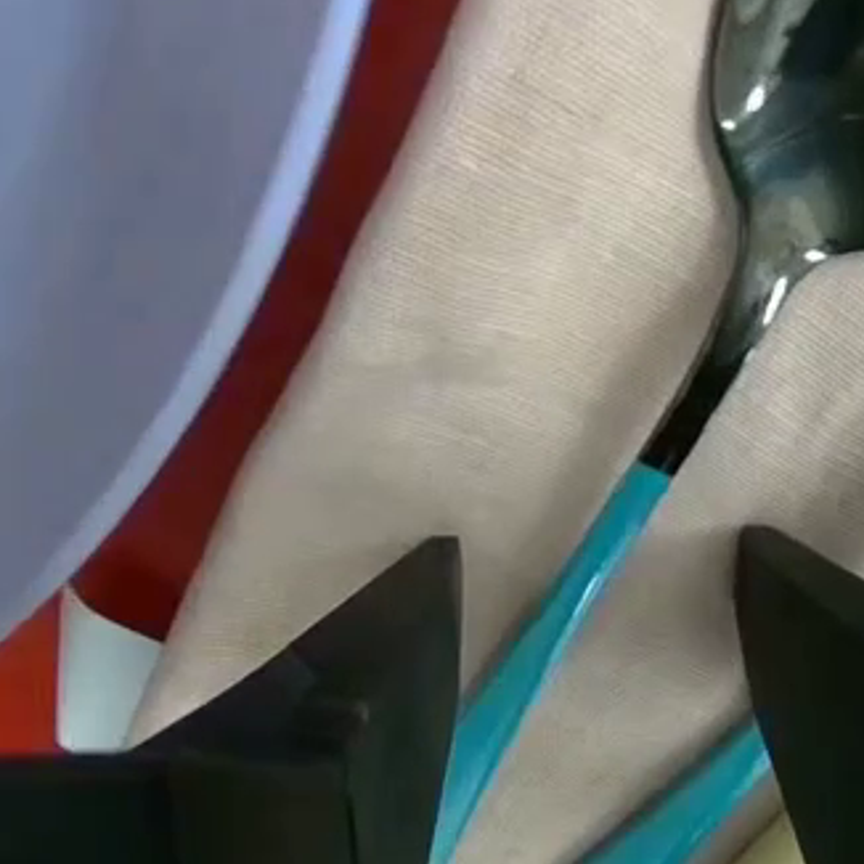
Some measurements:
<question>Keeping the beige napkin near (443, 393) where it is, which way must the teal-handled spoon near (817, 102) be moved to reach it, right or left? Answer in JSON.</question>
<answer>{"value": "left"}</answer>
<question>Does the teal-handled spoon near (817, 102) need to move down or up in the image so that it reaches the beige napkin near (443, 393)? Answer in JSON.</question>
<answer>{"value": "down"}</answer>
